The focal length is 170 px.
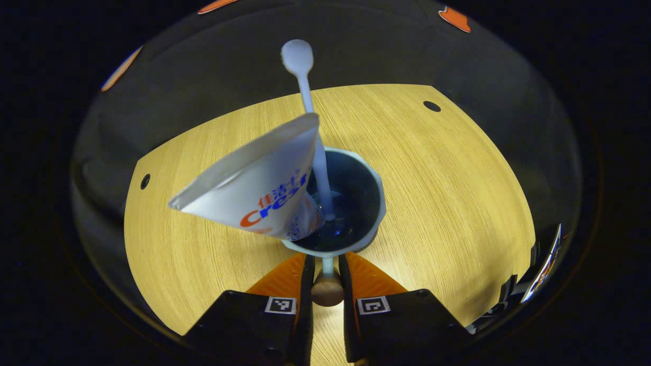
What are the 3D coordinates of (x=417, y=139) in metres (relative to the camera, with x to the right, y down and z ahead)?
(0.191, -0.103, 0.306)

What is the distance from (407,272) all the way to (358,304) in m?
0.177

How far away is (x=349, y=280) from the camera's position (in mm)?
90

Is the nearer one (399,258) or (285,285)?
(285,285)

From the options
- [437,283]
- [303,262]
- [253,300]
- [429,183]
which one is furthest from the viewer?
[429,183]

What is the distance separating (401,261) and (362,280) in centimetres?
14.7

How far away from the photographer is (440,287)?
0.526 ft

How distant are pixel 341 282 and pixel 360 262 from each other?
0.98 inches

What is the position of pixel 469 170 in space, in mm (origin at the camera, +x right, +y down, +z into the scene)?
(302, -32, 260)

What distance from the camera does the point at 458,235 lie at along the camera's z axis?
0.197 metres

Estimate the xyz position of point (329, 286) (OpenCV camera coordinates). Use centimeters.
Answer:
(0.3, 7.7, 9.2)

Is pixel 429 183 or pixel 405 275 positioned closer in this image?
pixel 405 275

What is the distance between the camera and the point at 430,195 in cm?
24.3

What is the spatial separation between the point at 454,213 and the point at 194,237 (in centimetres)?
46.5

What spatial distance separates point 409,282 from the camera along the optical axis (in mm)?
178

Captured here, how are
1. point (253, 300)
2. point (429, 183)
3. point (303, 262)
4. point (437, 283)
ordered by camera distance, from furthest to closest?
point (429, 183)
point (437, 283)
point (303, 262)
point (253, 300)

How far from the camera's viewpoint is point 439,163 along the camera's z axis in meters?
0.274

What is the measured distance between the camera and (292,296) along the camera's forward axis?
7.0 cm

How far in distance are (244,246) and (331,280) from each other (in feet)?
0.622

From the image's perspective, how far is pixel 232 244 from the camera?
22.9cm

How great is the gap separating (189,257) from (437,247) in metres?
0.430

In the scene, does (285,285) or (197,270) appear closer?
(285,285)

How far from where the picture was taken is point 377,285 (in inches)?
3.20
